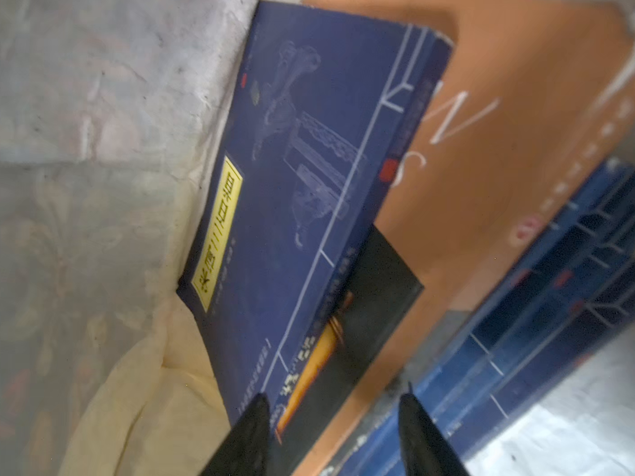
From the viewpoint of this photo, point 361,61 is 9 cm away.
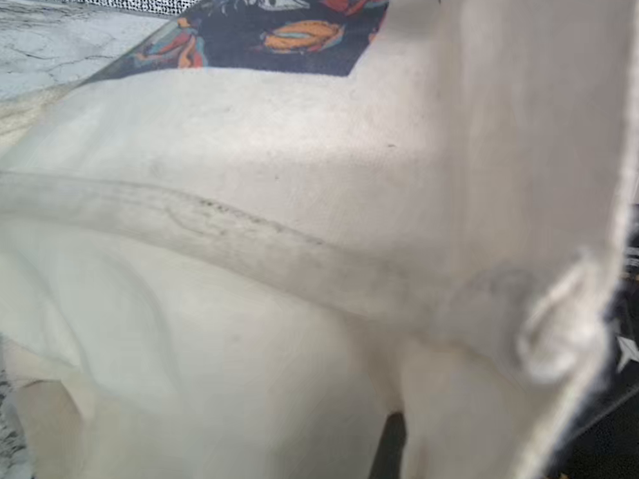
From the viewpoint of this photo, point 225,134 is 9 cm away.
